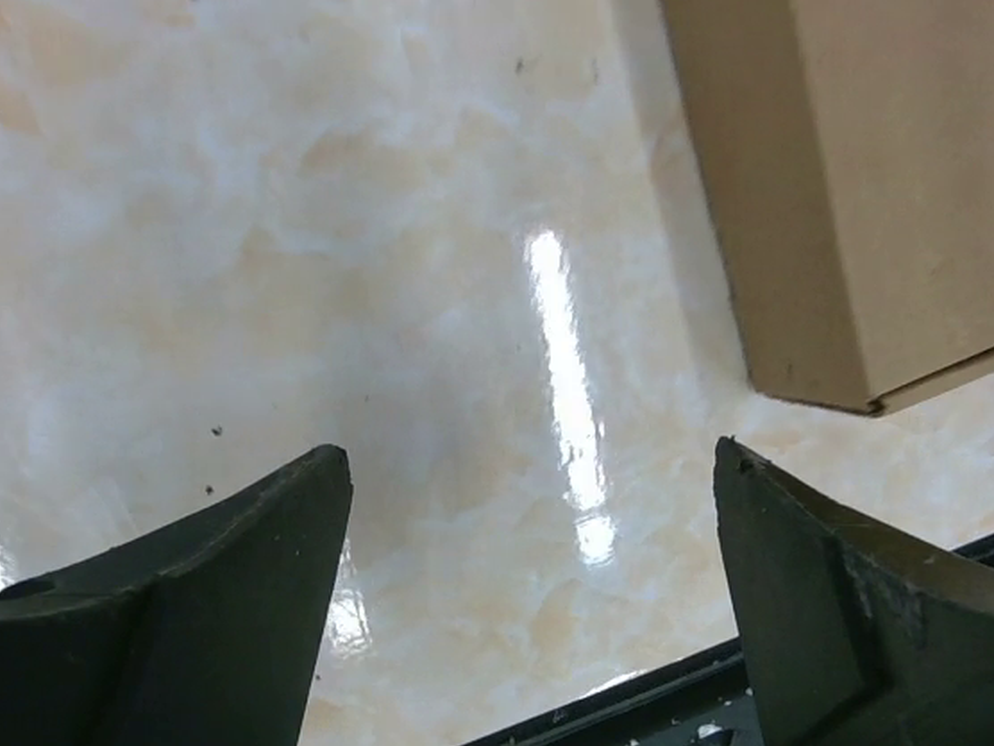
Relative to my fingertips, how far to the side is the cardboard at (875,97), in centimeters? right 9.0 cm
What distance is the cardboard at (875,97) from the camera at, in centimeters? 18.1 cm
